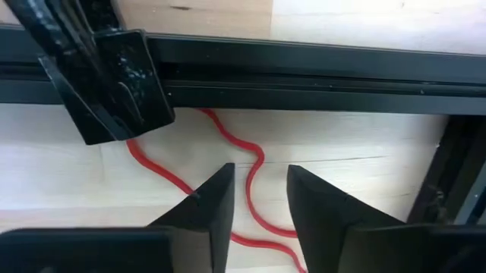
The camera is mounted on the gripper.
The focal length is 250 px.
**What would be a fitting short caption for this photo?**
Red cord beneath a black frame

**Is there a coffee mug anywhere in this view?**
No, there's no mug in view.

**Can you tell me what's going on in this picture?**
A thin red cord lies in curves on a pale wooden surface, partly under a black frame, with the dark fingers of a gripper in the foreground.

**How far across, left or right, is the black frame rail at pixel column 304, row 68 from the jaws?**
It comes to 0.8 centimeters right.

